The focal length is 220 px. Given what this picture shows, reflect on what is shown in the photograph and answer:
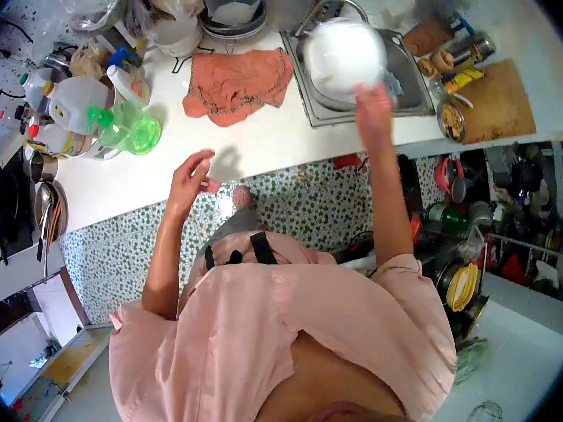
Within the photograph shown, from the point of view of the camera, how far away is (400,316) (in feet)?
0.76

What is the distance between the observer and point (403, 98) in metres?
0.78

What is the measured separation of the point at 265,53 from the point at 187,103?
285 mm

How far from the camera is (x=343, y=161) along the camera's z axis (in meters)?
1.43

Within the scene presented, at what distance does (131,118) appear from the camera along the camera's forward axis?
420mm

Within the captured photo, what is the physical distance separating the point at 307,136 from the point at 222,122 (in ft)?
0.81

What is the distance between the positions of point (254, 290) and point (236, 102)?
495mm

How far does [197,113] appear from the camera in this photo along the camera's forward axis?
20.83 inches

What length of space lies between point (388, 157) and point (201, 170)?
0.32 metres

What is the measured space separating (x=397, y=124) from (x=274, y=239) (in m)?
1.33

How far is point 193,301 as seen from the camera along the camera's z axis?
0.24 m

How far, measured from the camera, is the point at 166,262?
34.1 centimetres

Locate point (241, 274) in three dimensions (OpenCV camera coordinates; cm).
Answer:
(-5.6, 9.1, 29.5)

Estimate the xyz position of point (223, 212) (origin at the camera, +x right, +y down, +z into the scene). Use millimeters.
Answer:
(-380, 8, 1392)

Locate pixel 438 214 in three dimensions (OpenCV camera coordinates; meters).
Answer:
(1.248, 0.037, 1.387)

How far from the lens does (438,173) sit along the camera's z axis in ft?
5.05

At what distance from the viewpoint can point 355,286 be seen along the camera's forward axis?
0.28 m

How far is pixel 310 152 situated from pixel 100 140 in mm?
595
